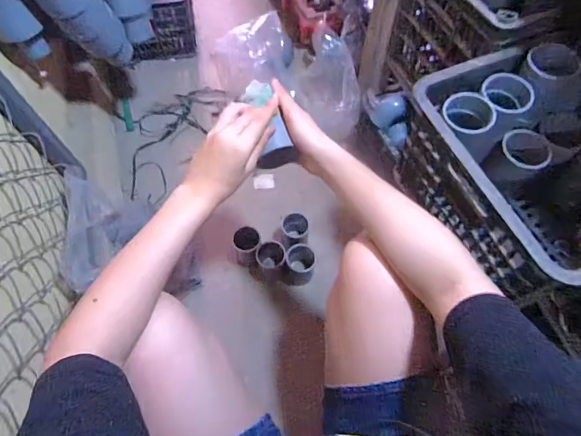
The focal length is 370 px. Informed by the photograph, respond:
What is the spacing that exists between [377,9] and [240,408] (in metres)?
0.843

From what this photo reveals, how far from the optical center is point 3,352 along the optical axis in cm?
47.6

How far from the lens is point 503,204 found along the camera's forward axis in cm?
42.4

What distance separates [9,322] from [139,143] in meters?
0.728

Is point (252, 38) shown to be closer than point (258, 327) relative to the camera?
No

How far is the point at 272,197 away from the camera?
104.5 centimetres

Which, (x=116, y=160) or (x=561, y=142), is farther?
(x=116, y=160)

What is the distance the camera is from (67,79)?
1014 mm

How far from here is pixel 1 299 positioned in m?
0.496

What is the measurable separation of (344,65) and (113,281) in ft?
2.800

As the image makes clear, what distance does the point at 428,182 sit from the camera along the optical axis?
1.914 feet

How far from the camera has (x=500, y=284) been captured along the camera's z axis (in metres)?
0.500

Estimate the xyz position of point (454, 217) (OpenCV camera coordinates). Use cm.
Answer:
(24.4, 0.0, 54.8)

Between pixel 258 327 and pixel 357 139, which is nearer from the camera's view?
pixel 258 327

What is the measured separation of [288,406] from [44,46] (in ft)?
2.966

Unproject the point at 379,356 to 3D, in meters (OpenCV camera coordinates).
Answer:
(0.108, 0.169, 0.448)

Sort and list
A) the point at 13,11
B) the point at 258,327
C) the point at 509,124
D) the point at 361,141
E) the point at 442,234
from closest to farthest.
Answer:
the point at 442,234, the point at 509,124, the point at 13,11, the point at 258,327, the point at 361,141

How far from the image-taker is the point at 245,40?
1.057m

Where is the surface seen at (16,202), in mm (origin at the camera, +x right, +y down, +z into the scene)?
(-449, -25, 593)

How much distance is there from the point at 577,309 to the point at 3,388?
0.781 meters

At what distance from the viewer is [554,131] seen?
56.8 centimetres

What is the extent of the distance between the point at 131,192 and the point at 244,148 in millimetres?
719

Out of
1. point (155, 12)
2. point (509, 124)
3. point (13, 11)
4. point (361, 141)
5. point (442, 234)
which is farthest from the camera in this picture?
point (155, 12)
